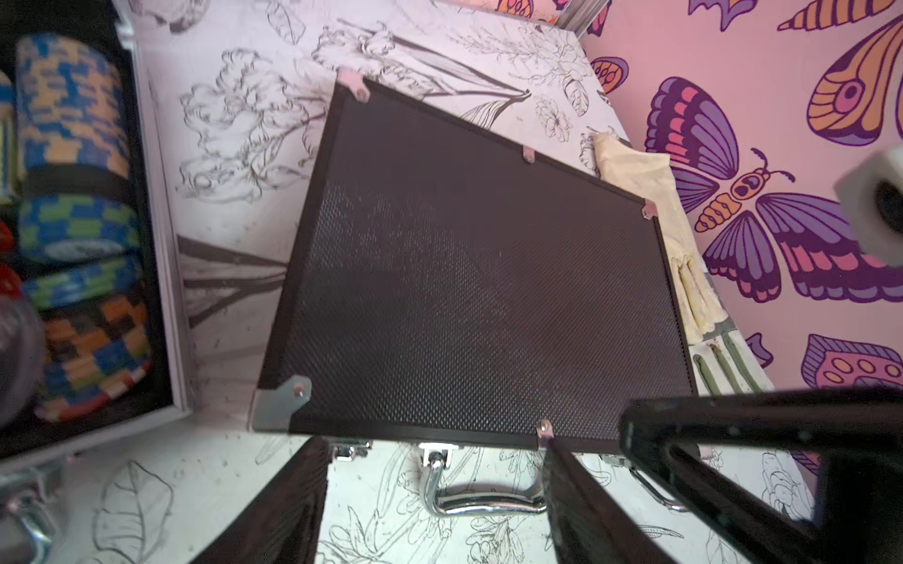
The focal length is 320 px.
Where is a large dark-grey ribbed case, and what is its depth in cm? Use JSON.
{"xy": [478, 304], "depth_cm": 18.6}
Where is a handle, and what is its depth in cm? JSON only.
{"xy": [487, 502], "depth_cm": 21.1}
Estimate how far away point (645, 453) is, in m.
0.118
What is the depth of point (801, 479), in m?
0.358
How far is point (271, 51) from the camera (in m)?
0.257
